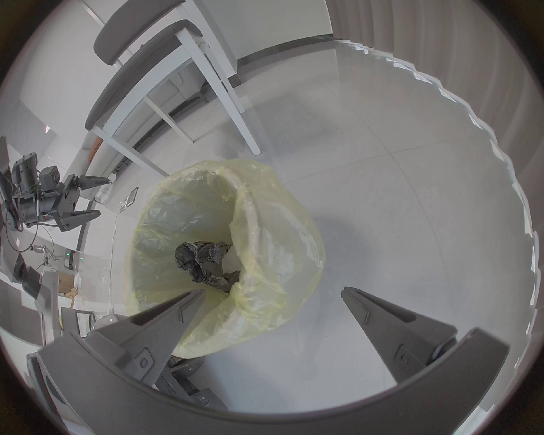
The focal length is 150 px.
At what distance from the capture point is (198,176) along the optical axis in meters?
0.18

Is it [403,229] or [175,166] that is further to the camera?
[175,166]

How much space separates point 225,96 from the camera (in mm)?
298

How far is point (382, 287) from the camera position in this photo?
247 millimetres

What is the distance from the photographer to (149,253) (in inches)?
7.73

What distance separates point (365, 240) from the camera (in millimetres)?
294

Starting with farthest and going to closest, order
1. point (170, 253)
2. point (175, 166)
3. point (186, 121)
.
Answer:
point (186, 121) → point (175, 166) → point (170, 253)

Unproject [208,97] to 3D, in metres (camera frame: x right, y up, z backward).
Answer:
(-0.572, 1.087, -1.029)

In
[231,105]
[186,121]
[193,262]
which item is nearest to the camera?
[193,262]

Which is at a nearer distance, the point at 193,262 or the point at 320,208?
the point at 193,262

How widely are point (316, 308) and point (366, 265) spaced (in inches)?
5.65

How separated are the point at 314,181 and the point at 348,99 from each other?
0.46 metres

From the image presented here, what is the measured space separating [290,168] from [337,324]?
424 millimetres

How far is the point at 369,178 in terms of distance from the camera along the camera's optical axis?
0.34 meters

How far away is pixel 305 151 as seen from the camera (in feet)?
1.43

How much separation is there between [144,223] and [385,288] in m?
0.47

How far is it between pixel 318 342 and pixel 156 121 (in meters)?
1.71

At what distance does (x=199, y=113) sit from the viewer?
0.92 m

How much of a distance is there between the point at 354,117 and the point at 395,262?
0.49 meters

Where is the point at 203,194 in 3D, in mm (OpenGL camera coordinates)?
(-101, 34, -203)

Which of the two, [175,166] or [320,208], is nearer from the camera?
[320,208]

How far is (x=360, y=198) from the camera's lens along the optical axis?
1.082 ft

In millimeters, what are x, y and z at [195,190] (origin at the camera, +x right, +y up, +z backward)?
(-109, 39, -195)
